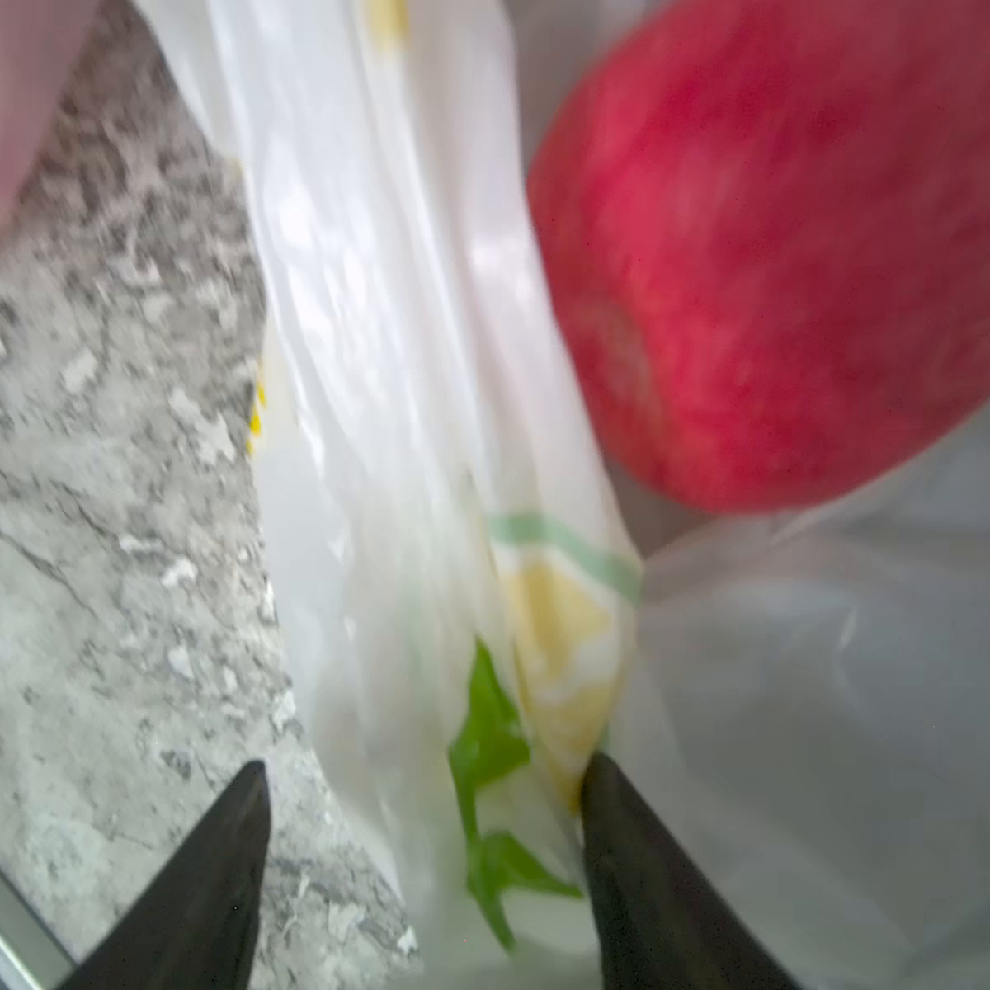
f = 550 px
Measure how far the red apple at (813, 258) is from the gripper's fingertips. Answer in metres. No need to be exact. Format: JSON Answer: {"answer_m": 0.09}
